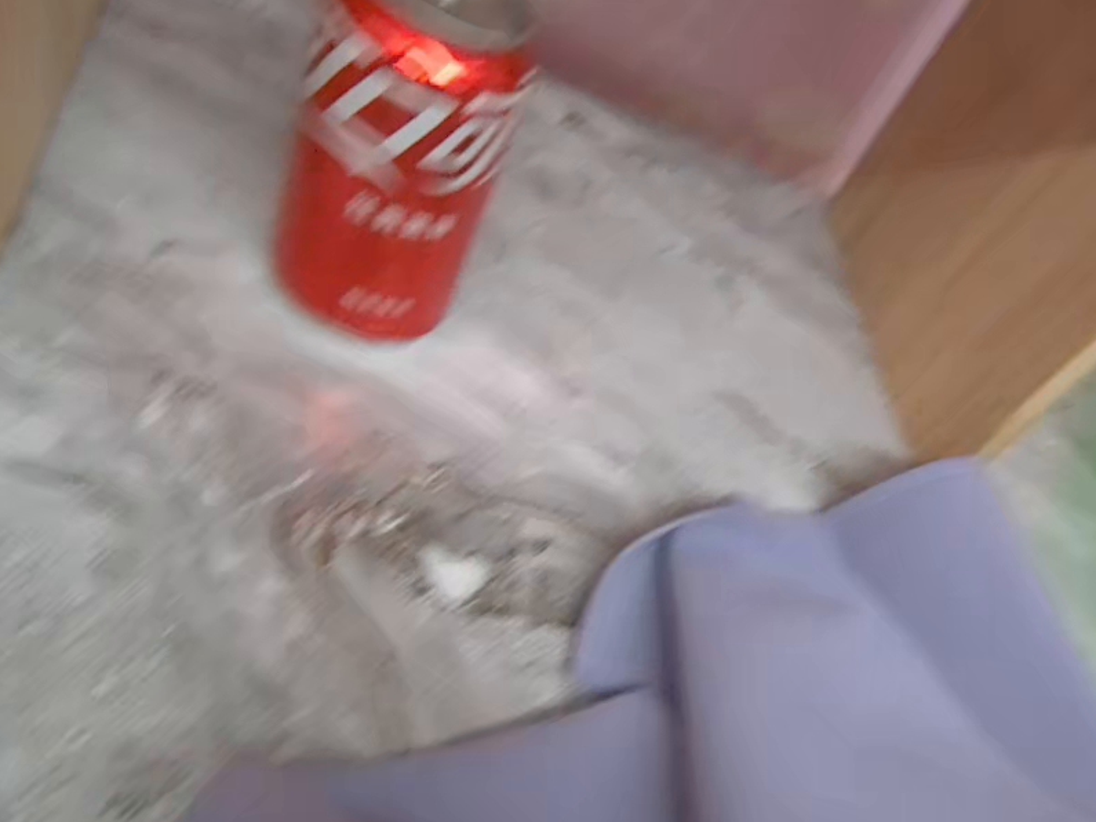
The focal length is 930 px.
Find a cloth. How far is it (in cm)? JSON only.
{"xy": [843, 800], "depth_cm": 27.6}
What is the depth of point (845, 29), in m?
0.508
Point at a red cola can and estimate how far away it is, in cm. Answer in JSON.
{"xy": [419, 71], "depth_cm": 25.8}
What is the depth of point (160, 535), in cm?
26.1
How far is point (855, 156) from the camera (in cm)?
56.0
